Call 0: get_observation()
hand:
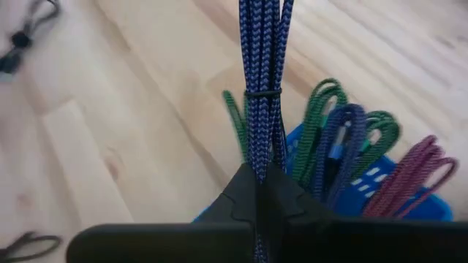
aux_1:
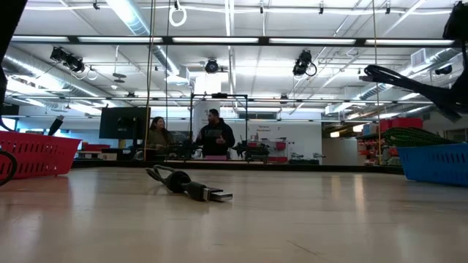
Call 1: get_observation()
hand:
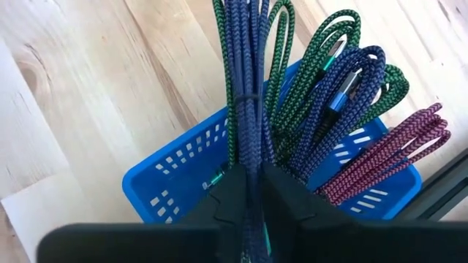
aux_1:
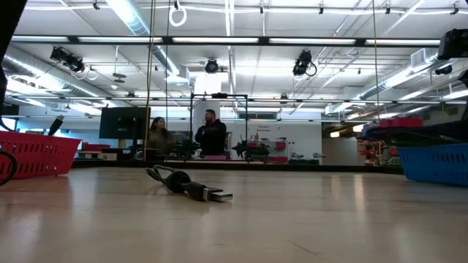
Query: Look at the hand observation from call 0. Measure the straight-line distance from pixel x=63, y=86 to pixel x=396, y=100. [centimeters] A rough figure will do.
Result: 39
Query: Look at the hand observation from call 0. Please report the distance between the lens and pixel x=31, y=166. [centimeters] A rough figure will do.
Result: 26
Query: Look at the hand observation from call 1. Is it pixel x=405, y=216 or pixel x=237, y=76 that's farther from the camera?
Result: pixel x=405, y=216
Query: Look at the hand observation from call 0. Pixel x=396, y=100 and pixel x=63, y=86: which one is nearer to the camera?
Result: pixel x=396, y=100
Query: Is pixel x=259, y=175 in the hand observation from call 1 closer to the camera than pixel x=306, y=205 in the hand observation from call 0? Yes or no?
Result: no
